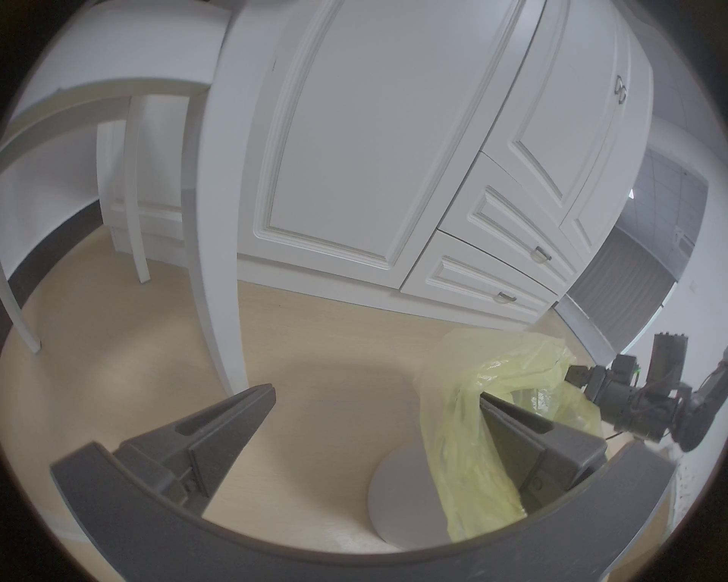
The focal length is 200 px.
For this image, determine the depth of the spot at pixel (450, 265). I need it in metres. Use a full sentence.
Seen from the camera, the spot at pixel (450, 265) lies at a depth of 0.465 m.

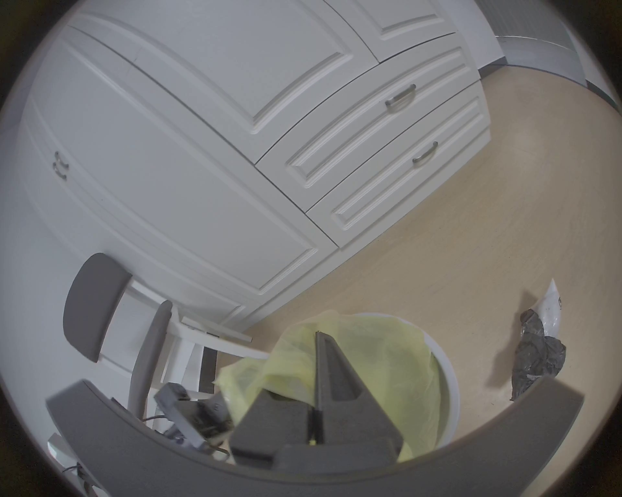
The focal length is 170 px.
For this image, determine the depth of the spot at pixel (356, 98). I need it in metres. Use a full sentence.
Seen from the camera, the spot at pixel (356, 98) lies at a depth of 0.299 m.

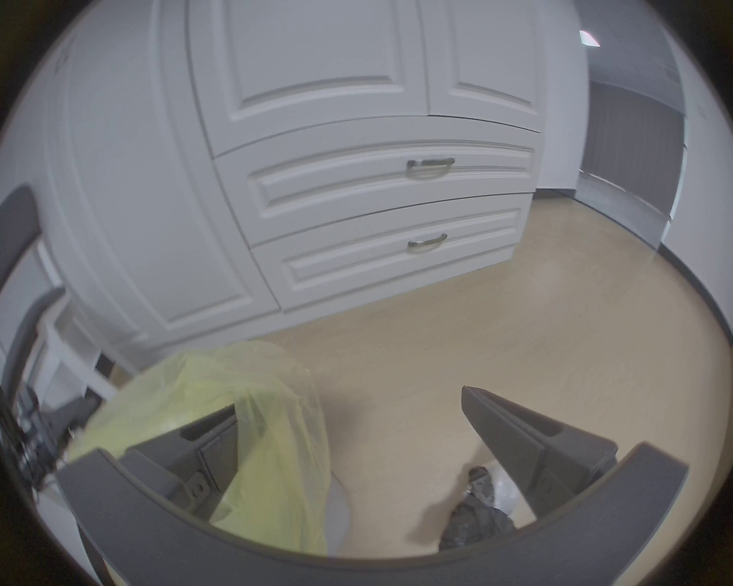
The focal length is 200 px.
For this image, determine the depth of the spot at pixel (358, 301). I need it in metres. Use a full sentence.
Seen from the camera, the spot at pixel (358, 301) lies at a depth of 0.554 m.

